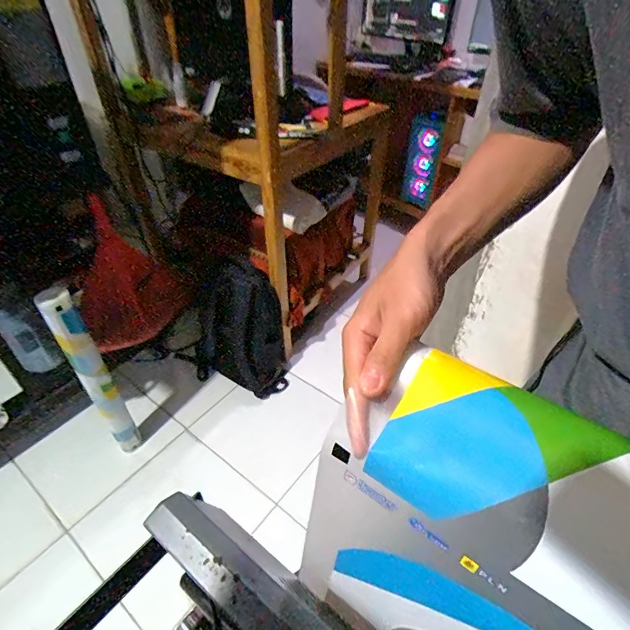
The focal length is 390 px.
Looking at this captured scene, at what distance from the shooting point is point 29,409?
3.766ft

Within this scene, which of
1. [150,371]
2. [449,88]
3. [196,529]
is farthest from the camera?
[449,88]

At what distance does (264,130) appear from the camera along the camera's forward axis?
0.980 m

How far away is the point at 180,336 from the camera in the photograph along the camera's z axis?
142.6 cm

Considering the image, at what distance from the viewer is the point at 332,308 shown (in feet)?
5.374

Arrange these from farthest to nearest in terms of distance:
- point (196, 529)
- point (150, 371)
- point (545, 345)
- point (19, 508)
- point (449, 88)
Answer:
point (449, 88), point (150, 371), point (19, 508), point (545, 345), point (196, 529)

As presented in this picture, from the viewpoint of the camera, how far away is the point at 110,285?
0.902m

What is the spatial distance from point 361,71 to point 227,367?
1643mm

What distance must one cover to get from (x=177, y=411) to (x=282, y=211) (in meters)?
0.731

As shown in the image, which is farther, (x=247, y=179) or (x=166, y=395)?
(x=166, y=395)

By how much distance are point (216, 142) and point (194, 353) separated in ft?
2.366

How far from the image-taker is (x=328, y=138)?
1245 millimetres

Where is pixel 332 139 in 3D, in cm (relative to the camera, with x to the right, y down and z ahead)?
(5.5, -56.1, 125.7)

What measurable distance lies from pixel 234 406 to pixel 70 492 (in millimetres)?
518

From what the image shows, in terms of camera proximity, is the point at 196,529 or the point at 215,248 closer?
the point at 196,529

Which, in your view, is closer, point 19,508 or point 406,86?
point 19,508

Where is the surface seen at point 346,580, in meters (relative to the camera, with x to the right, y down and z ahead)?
(0.030, 0.253, 0.376)

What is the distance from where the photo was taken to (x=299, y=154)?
1.146 m

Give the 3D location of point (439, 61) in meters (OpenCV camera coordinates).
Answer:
(0.606, -1.231, 1.914)

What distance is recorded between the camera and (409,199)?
2.000m

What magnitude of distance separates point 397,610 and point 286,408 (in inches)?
40.93

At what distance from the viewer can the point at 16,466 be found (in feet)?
3.728

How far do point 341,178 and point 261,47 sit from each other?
0.582 metres
